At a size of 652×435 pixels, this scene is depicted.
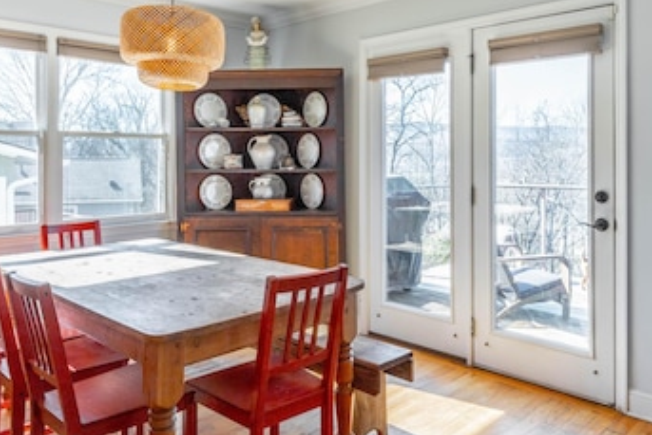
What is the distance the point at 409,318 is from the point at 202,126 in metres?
2.01

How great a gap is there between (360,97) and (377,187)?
64cm

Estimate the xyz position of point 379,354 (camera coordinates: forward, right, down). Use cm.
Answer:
(259, 24, 59)

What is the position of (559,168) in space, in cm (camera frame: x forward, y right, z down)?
(306, 126, -27)

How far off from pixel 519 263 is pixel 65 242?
8.87ft

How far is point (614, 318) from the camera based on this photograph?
2.90 metres

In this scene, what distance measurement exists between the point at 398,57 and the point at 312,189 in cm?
113

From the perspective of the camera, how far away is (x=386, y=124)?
12.9 ft

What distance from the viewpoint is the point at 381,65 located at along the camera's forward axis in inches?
151

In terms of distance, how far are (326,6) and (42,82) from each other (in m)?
2.00

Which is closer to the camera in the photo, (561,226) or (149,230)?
(561,226)

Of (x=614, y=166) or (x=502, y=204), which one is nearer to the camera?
(x=614, y=166)

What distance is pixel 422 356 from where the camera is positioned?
3.75 m

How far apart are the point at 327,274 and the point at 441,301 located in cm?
193

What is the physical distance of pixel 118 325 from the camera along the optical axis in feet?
6.10

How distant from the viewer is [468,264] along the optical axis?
353cm

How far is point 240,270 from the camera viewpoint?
2603mm

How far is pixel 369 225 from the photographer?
407cm

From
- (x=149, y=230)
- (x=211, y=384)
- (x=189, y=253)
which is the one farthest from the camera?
(x=149, y=230)

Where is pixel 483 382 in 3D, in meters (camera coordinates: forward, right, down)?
(3.30, 0.89, 0.92)

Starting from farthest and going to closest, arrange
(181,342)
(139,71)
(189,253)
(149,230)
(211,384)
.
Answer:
(149,230), (189,253), (139,71), (211,384), (181,342)

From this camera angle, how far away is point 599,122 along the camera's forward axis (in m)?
2.85

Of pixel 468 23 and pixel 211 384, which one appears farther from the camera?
pixel 468 23
